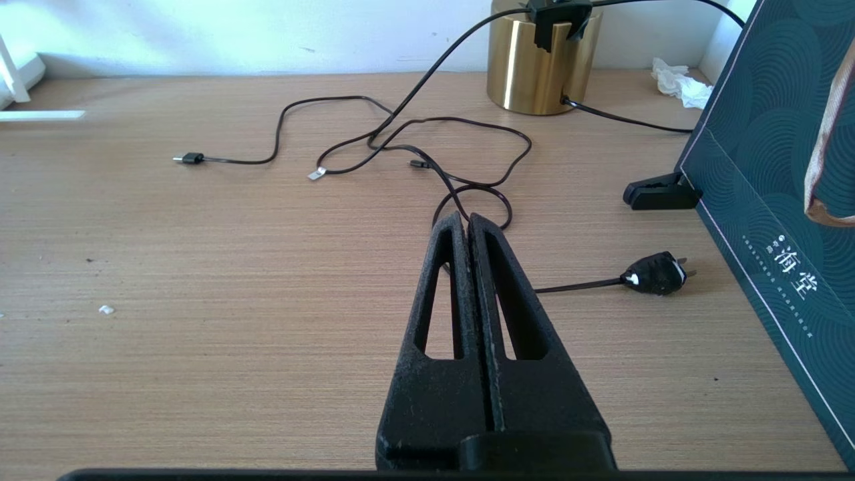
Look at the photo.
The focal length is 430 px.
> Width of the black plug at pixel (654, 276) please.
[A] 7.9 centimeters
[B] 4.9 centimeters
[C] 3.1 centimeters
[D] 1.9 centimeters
C
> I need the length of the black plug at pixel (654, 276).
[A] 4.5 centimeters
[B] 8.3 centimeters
A
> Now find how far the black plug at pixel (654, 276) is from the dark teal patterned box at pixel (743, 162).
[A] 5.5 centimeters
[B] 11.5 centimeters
B
